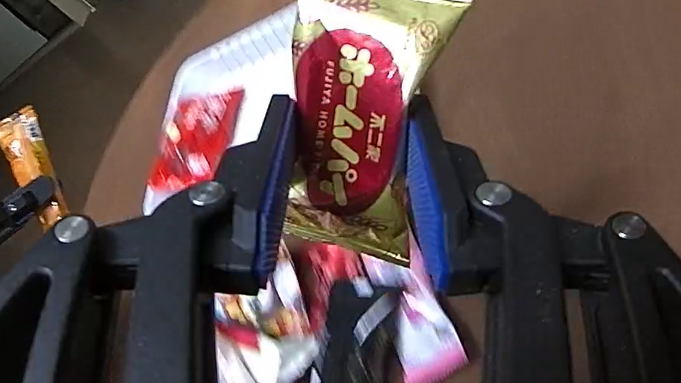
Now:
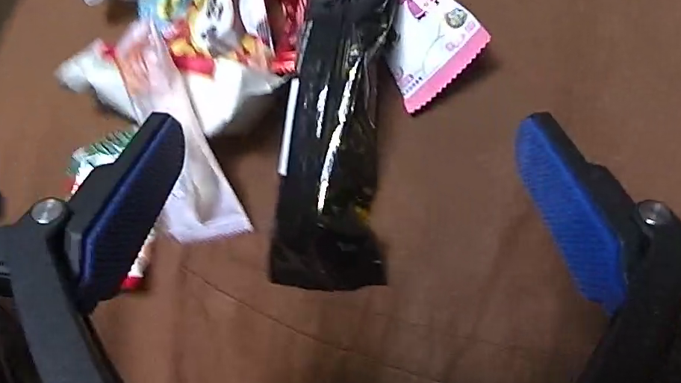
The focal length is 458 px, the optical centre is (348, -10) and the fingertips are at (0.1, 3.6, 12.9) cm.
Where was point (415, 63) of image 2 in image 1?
[413, 354]
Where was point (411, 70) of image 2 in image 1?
[410, 358]
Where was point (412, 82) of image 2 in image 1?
[411, 367]
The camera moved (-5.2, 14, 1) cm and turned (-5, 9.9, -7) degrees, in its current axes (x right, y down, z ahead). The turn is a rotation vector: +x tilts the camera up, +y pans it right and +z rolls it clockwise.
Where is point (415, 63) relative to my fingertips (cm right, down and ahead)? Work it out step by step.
Same point in image 1: (413, 354)
Lens distortion: too large to triangulate
Estimated depth ~ 19.2 cm
Right of the camera = (x - centre x) * depth / focal length = (415 - 348) * 19.2 / 458 = 2.8 cm
Down from the camera = (y - centre y) * depth / focal length = (63 - (-10)) * 19.2 / 458 = 3.1 cm
From the fingertips = (right, down, depth) - fingertips = (2.8, 3.1, 19.2) - (0.1, 3.6, 12.9) = (2.7, -0.5, 6.3) cm
Between the fingers? no
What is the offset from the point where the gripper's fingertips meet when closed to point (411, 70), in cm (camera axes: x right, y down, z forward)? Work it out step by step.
Same point in image 1: (410, 358)
Lens distortion: too large to triangulate
Estimated depth ~ 19.3 cm
Right of the camera = (x - centre x) * depth / focal length = (411 - 348) * 19.3 / 458 = 2.7 cm
Down from the camera = (y - centre y) * depth / focal length = (70 - (-10)) * 19.3 / 458 = 3.4 cm
From the fingertips = (right, down, depth) - fingertips = (2.7, 3.4, 19.3) - (0.1, 3.6, 12.9) = (2.6, -0.2, 6.4) cm
Between the fingers? no
